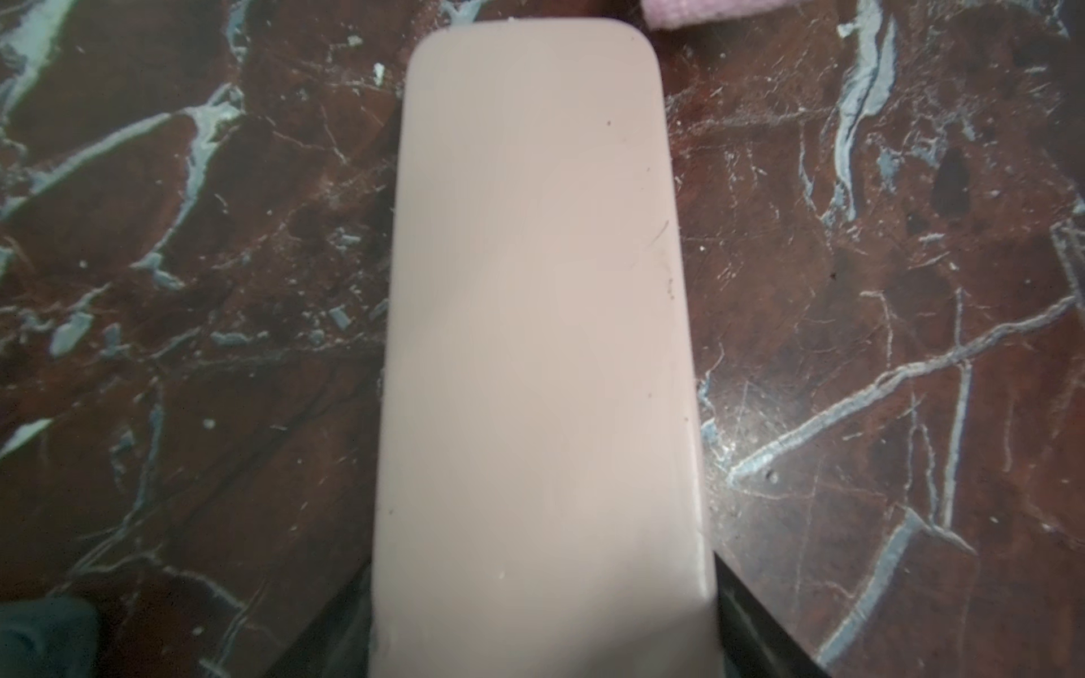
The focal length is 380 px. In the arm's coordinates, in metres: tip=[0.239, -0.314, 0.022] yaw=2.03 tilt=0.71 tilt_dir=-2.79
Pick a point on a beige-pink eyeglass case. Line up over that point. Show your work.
Beige-pink eyeglass case: at (544, 556)
Spot straight below the gripper: (542, 551)
Offset right in the picture ≈ -0.002 m
Offset up in the picture ≈ 0.008 m
Picture right, in the arm's axes = (cos(yaw), sin(yaw)) = (cos(2.03), sin(2.03)) = (-0.443, 0.896)
Picture up, in the arm's axes = (-sin(yaw), cos(yaw)) = (-0.896, -0.443)
Move = offset right × picture right + offset up × picture up = -0.002 × (-0.443, 0.896) + 0.008 × (-0.896, -0.443) = (-0.006, -0.005) m
Target = tip + move = (0.239, -0.314) + (-0.006, -0.005) = (0.233, -0.319) m
Length of the move = √((-0.006)² + (-0.005)²) = 0.008 m
Lined up before moving (within 0.02 m)? 0.008 < 0.02, so yes
